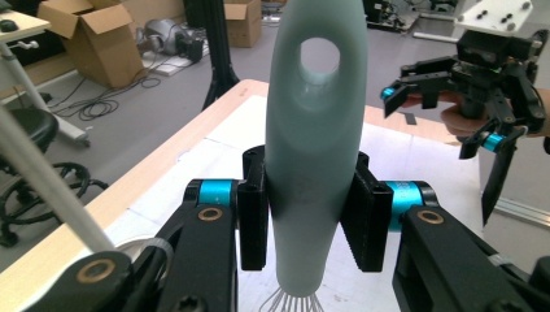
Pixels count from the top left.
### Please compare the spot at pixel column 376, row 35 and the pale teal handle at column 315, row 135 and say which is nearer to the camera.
the pale teal handle at column 315, row 135

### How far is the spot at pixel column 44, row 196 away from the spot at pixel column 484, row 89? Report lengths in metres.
around 0.413 metres

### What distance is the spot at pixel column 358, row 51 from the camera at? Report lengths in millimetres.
around 64 millimetres

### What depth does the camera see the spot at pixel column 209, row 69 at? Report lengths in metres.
around 2.248 metres

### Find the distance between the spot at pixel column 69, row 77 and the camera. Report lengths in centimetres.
around 217.4 centimetres

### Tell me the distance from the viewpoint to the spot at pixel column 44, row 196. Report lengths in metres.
around 0.224 metres

